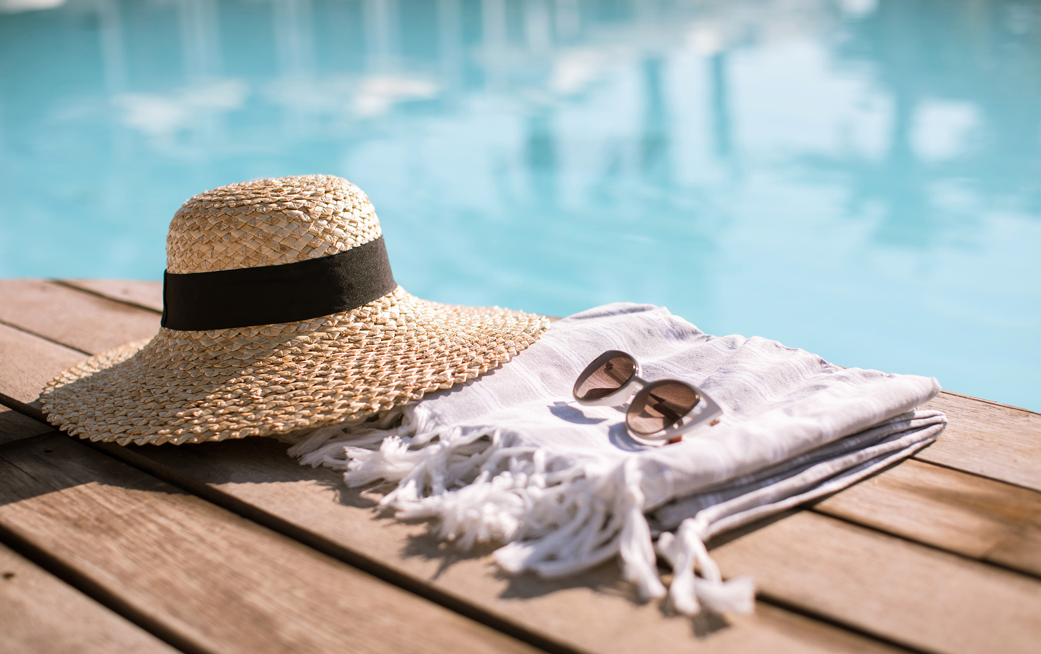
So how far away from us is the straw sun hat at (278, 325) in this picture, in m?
0.858 m, roughly.
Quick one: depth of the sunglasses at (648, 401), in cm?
Roughly 76.2 cm from the viewpoint.
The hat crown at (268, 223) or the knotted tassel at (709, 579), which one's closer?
It's the knotted tassel.
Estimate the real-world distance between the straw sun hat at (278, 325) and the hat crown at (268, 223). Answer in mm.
I get 88 mm.
